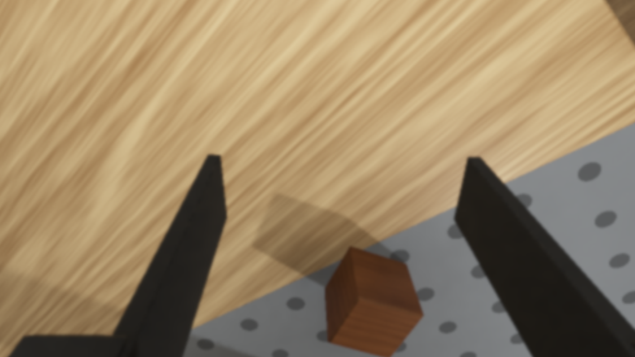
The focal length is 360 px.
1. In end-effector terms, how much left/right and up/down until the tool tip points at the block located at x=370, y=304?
Right 1.0 inches / down 4.3 inches.
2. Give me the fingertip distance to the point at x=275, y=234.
Around 5.4 inches.
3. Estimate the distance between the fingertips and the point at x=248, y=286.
Around 7.0 inches.
